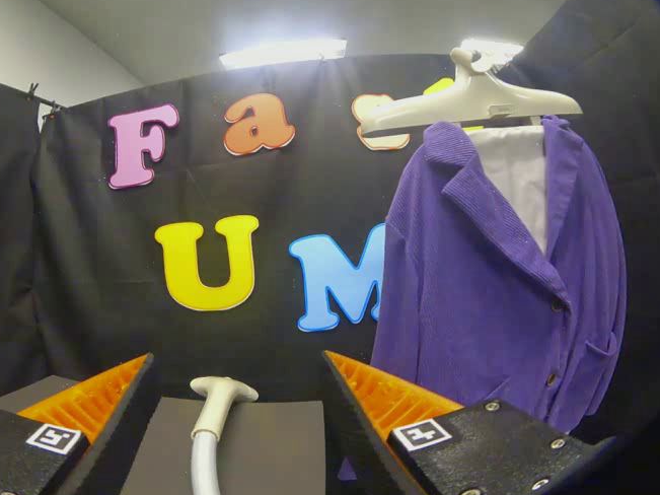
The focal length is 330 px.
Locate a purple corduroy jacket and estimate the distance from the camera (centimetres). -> column 496, row 285, 36 cm
